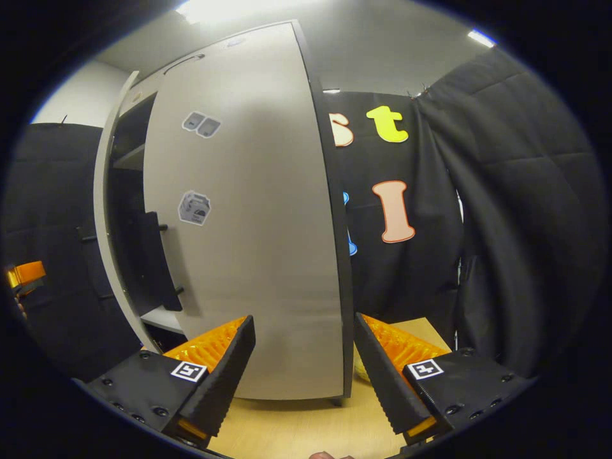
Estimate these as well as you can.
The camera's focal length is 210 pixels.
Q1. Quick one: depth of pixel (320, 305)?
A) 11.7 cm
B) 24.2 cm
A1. B) 24.2 cm

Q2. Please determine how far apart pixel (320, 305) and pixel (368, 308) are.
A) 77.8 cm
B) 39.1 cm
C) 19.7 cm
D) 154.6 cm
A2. A) 77.8 cm

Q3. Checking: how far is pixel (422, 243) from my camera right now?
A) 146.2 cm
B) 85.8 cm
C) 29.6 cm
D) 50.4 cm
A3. B) 85.8 cm

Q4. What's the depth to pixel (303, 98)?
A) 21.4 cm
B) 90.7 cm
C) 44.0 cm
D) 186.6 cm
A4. A) 21.4 cm

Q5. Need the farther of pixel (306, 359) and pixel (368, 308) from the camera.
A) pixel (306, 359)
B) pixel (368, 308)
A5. B) pixel (368, 308)

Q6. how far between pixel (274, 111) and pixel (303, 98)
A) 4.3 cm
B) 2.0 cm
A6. A) 4.3 cm

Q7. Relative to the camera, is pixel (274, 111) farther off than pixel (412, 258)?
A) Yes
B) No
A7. B) No

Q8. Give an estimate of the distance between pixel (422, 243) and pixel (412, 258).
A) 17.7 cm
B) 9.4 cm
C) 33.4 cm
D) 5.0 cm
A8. B) 9.4 cm

